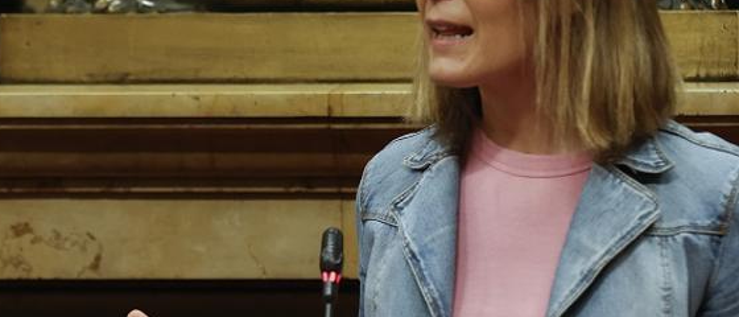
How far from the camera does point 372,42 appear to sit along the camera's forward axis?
8.03m

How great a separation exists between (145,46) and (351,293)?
0.61 m

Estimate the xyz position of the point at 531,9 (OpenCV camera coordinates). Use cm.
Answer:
(15, -13, 410)

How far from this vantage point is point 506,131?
4252mm

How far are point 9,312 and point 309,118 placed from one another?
125 cm

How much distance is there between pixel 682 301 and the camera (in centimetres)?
398

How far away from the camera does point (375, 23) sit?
26.4 feet

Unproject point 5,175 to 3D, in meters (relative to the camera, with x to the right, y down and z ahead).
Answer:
(-0.61, 0.03, 7.58)

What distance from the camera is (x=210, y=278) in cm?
769

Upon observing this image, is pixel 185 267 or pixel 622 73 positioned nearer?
pixel 622 73

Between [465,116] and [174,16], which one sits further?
[174,16]

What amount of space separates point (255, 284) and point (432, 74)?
377 cm

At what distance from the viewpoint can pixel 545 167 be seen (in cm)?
417

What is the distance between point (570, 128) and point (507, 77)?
0.27ft

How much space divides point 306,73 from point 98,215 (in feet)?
2.03

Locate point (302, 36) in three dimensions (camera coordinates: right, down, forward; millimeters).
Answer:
(-119, -217, 8072)

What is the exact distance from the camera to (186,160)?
24.7ft

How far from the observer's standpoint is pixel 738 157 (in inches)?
161

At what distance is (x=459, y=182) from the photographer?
4.24 metres

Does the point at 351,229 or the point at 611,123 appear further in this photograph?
the point at 351,229

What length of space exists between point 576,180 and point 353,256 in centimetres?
322
